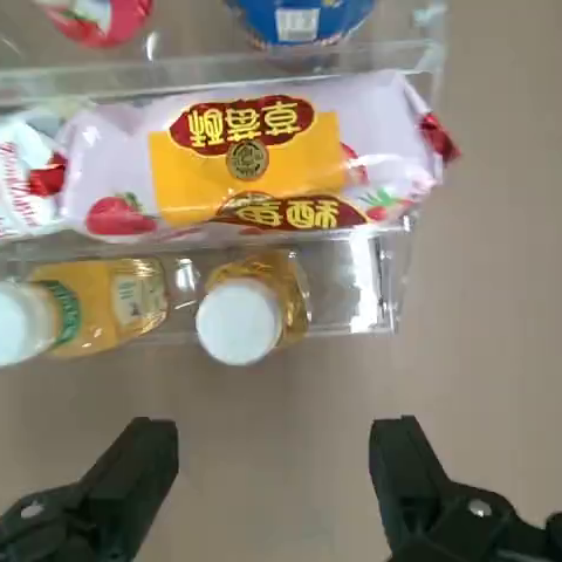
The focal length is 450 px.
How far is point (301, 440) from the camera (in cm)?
38.2
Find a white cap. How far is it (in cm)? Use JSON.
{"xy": [238, 319], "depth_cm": 20.9}
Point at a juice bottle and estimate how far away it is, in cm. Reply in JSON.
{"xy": [74, 309], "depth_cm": 25.3}
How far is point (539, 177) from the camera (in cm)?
36.1
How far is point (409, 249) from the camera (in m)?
0.367
